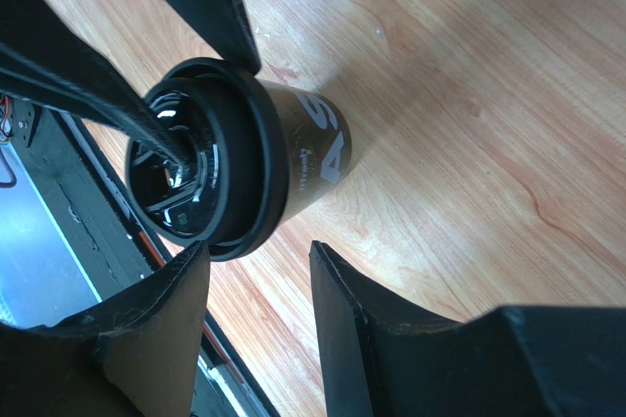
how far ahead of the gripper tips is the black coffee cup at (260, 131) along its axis 27 millimeters.
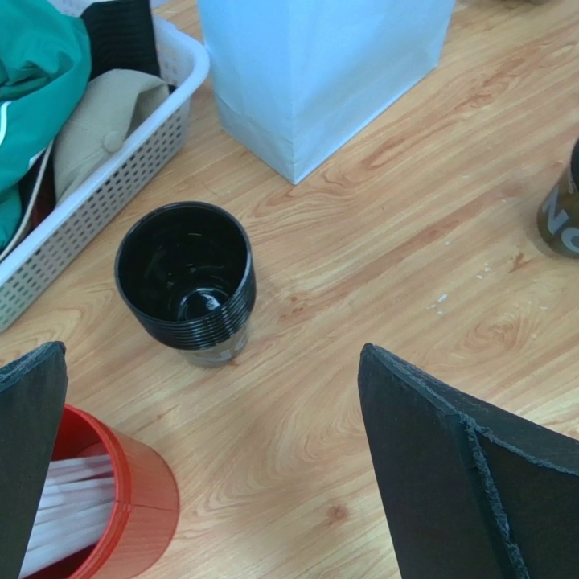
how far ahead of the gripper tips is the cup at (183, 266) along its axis 191 millimeters.
